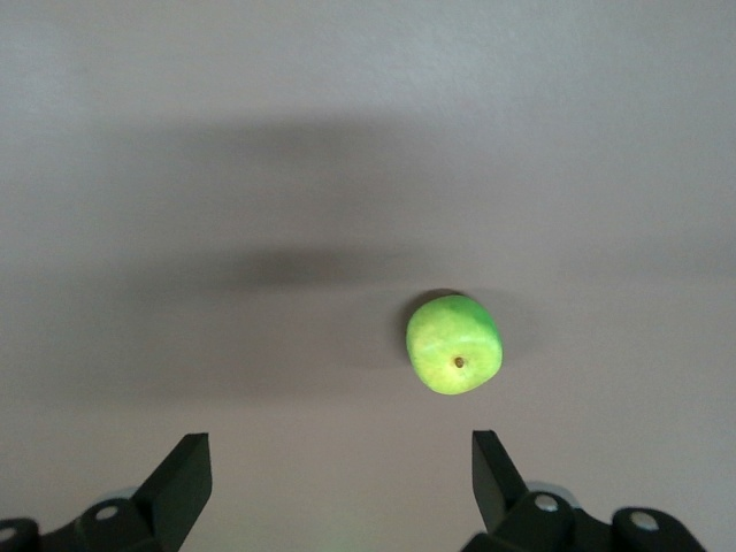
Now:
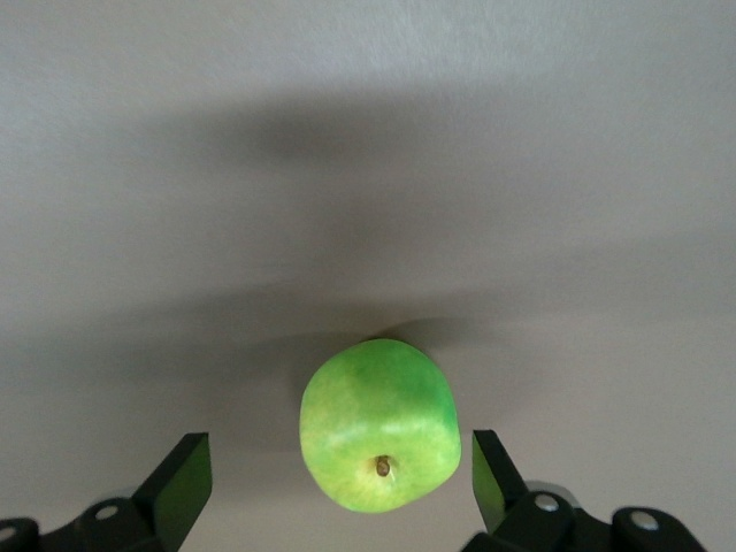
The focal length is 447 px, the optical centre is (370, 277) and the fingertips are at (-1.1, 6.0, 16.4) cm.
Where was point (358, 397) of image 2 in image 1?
[454, 319]
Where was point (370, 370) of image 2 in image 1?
[458, 307]
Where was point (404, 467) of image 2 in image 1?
[471, 363]
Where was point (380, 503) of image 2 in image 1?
[454, 385]
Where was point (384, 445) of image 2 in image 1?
[466, 346]
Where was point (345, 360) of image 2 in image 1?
[441, 302]
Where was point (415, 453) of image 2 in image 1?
[480, 354]
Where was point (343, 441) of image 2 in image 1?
[443, 342]
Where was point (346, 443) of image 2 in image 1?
[445, 344]
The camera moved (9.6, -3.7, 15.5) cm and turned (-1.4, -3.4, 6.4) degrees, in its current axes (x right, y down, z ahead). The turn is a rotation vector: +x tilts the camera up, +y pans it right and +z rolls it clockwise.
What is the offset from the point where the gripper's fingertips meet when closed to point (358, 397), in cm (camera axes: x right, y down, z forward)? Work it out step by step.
Same point in image 1: (454, 319)
Lens distortion: small
With the camera's turn undone = (454, 319) rotated by (1.4, 3.4, -6.4) degrees = (485, 297)
Parallax in x = 485 − 358 = 127 px
Pixels from centre = 485 − 370 = 115 px
Depth = (focal length × move right − pixels from centre × move ahead) / parallax = (447 × 9.6 − 115 × 15.5) / 127 = (4291.2 − 1782.5) / 127 = 2508.7 / 127 = 19.8 cm
Right of the camera = (x − centre x) × depth / focal length = (358 − 370) × 19.8 / 447 = -0.5 cm
Down from the camera = (y − centre y) × depth / focal length = (397 − 277) × 19.8 / 447 = 5.3 cm
Offset = (right, down, depth) − fingertips = (-0.5, 5.3, 19.8) − (-1.1, 6.0, 16.4) = (0.6, -0.7, 3.4) cm
Is that point where the fingertips would close? no
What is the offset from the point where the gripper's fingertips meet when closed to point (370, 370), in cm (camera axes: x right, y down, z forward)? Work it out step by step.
Same point in image 1: (458, 307)
Lens distortion: small
With the camera's turn undone = (458, 307) rotated by (1.4, 3.4, -6.4) degrees = (488, 285)
Parallax in x = 488 − 370 = 118 px
Pixels from centre = 488 − 370 = 118 px
Depth = (focal length × move right − pixels from centre × move ahead) / parallax = (447 × 9.6 − 118 × 15.5) / 118 = (4291.2 − 1829) / 118 = 2462.2 / 118 = 20.9 cm
Right of the camera = (x − centre x) × depth / focal length = (370 − 370) × 20.9 / 447 = 0.0 cm
Down from the camera = (y − centre y) × depth / focal length = (370 − 277) × 20.9 / 447 = 4.3 cm
Offset = (right, down, depth) − fingertips = (0.0, 4.3, 20.9) − (-1.1, 6.0, 16.4) = (1.1, -1.7, 4.5) cm
Is that point where the fingertips would close? no
